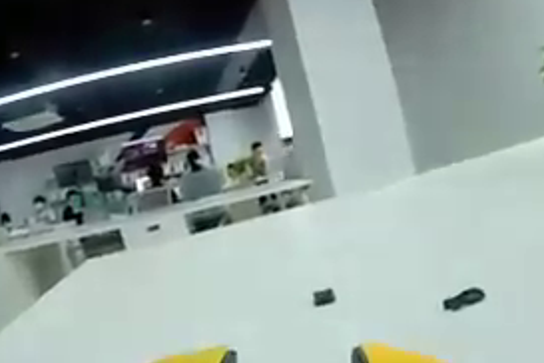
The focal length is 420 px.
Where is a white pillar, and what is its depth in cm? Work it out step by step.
Pixel: (351, 142)
Edge pixels: (280, 78), (385, 53)
Size in the image = √((385 - 280)² + (78 - 53)²) = 108 px
True size ≈ 89.4 cm
Depth = focal length × true size / size in the image = 420 × 89.4 / 108 = 347.7 cm
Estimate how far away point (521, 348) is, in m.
0.201
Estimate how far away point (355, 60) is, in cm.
326.9
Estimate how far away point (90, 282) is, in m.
0.711
